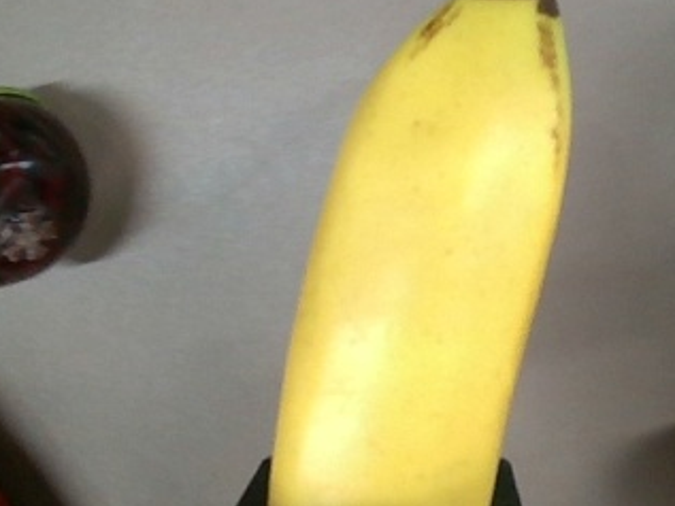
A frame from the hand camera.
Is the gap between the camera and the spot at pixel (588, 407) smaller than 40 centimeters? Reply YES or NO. YES
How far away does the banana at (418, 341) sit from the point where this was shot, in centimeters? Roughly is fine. ~12 centimeters
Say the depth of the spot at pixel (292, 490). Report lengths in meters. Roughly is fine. ~0.13 meters
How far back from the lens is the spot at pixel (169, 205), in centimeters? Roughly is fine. ~29 centimeters
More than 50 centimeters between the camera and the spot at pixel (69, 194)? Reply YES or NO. NO
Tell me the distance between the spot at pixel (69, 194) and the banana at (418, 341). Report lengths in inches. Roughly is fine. ~7 inches
